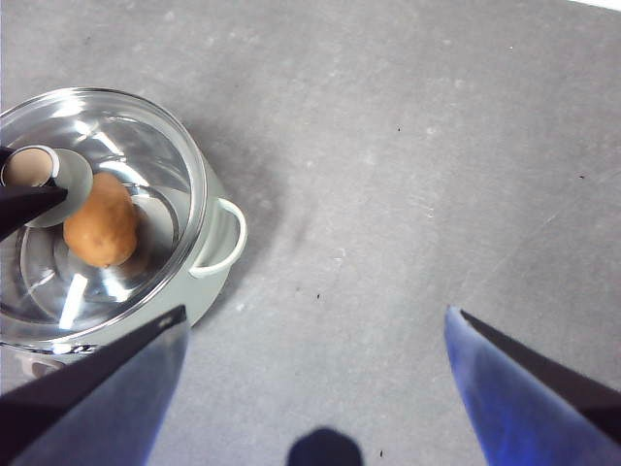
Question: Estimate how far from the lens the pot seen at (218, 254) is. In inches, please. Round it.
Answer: 16in from the camera.

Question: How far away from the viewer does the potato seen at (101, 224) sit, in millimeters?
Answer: Close to 404mm.

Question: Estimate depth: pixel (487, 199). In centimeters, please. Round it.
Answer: Roughly 52cm.

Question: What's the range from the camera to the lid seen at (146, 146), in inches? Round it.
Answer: The depth is 17in.

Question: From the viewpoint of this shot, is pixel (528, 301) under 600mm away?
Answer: yes

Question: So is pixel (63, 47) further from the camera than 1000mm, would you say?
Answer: no

